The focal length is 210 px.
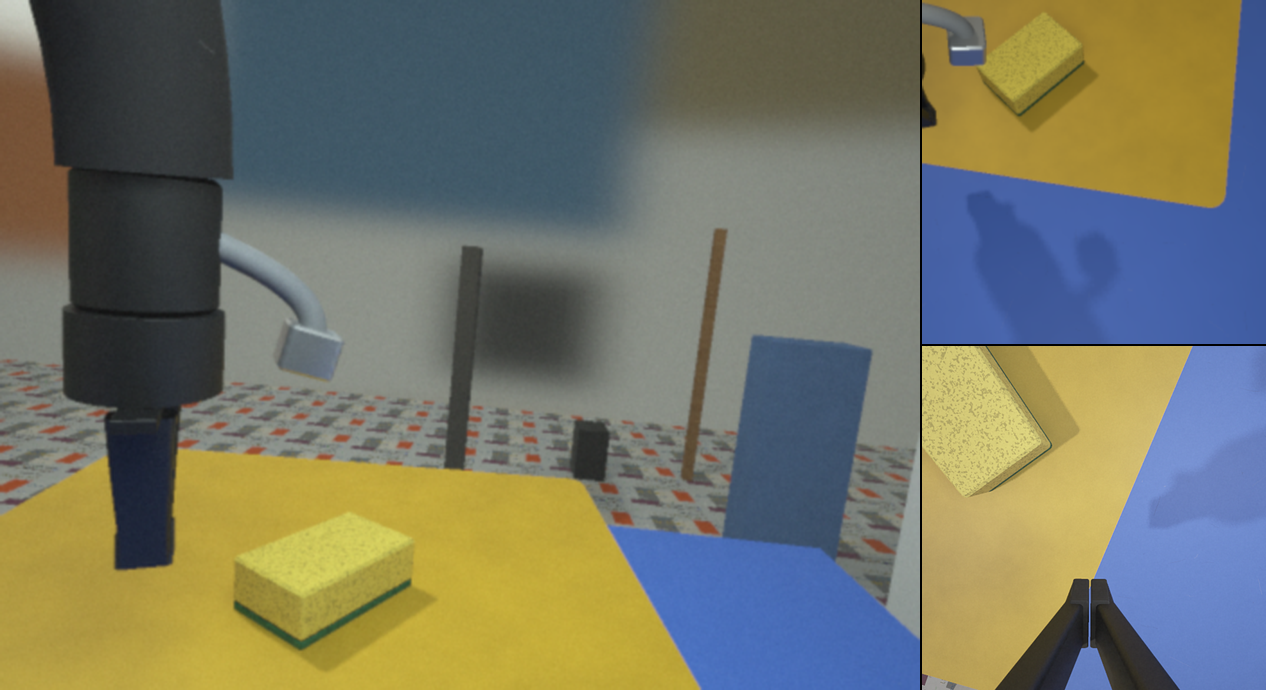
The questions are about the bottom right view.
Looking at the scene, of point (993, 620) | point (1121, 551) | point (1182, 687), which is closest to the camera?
point (1121, 551)

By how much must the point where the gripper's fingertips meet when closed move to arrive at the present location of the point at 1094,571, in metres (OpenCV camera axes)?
(0.002, 0.009, 0.092)

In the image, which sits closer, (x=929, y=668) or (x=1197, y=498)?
(x=1197, y=498)

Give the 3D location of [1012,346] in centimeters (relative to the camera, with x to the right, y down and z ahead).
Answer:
(-6.1, -12.8, 15.4)

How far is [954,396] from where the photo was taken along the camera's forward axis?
12.9 centimetres

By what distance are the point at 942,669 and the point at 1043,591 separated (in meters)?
0.16

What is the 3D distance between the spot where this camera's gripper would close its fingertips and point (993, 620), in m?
0.16

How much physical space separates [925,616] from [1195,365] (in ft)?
1.12

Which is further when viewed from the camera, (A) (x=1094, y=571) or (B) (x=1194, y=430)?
(A) (x=1094, y=571)

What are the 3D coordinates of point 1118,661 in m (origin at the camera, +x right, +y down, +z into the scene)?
(0.008, 0.047, 0.067)

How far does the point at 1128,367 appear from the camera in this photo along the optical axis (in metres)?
0.16

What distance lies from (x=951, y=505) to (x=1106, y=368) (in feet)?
0.57

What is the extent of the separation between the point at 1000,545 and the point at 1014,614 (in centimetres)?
7.6

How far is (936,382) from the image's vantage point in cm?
12.7

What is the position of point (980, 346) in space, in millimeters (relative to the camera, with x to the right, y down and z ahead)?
(-72, -109, 132)

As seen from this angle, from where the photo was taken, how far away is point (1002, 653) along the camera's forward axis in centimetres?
22.8

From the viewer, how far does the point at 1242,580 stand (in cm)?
20.2

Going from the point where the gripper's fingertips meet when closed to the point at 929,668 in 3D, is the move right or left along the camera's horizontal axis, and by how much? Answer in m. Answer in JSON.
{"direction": "left", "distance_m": 0.185}

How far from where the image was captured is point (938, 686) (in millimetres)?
1476

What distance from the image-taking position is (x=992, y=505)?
7.30 inches

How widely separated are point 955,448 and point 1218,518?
21.6 centimetres

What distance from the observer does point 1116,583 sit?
0.20m

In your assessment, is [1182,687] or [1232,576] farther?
[1182,687]

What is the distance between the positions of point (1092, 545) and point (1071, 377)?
14.0 cm

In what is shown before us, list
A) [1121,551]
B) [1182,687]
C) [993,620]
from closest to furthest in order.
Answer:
[1121,551] < [993,620] < [1182,687]

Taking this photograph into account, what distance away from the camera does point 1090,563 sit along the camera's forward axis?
0.20 metres

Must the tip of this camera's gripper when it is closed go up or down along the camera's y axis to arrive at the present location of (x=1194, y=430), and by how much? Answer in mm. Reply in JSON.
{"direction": "up", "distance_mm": 114}
